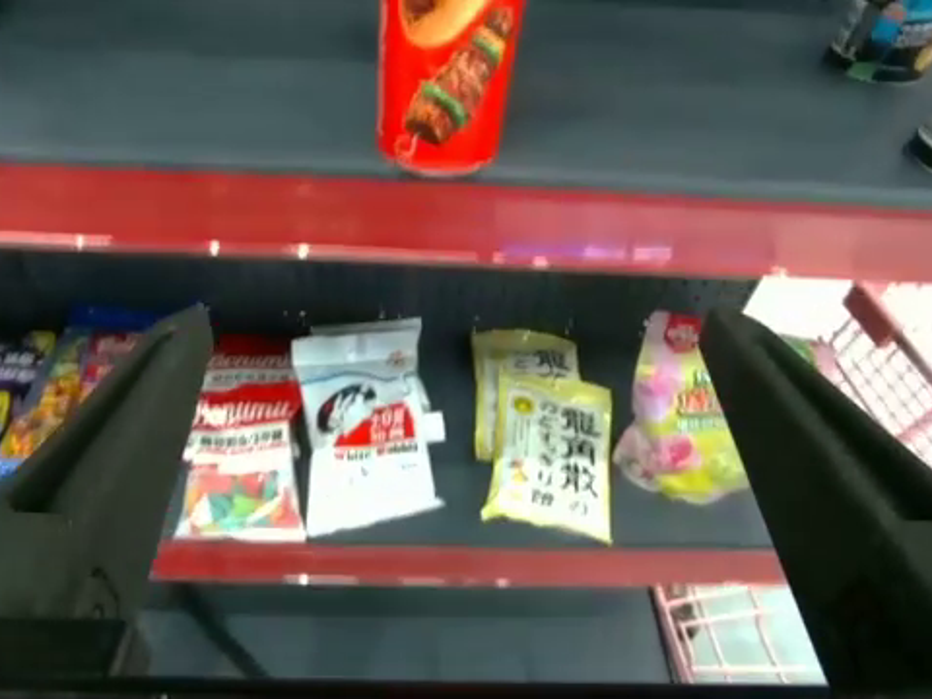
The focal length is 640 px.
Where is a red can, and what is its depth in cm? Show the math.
Location: (445, 78)
Edge pixels: (377, 88), (509, 88)
Span in the image = 509 - 377 = 132 px
Real span ≈ 6.3 cm
Distance = focal length × real span / span in the image = 640 × 6.3 / 132 = 30.5 cm
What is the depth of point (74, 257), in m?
0.736
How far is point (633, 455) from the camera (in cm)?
68.0
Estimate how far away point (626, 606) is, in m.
1.005
